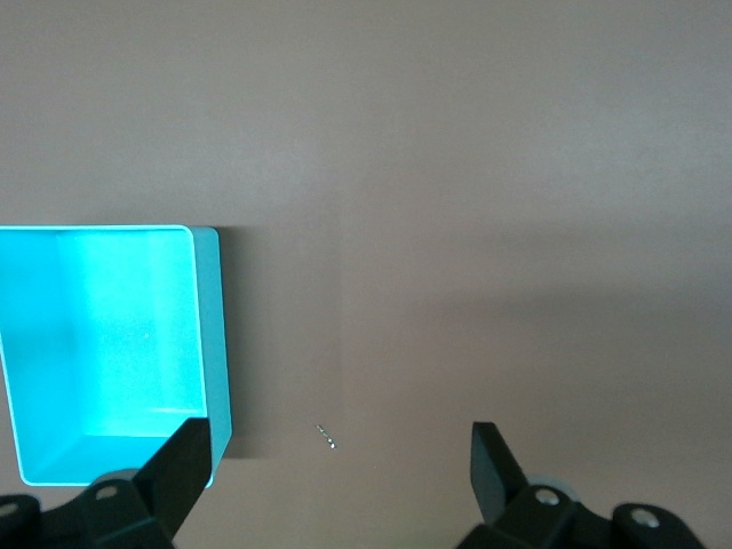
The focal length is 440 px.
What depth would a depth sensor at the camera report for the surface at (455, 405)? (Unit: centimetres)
Somewhere near 61.9 centimeters.
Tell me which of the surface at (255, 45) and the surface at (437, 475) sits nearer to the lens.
The surface at (255, 45), I think.
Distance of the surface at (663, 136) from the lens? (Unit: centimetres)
Estimated at 54.4 centimeters.
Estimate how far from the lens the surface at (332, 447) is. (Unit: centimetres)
63.7 centimeters, roughly.
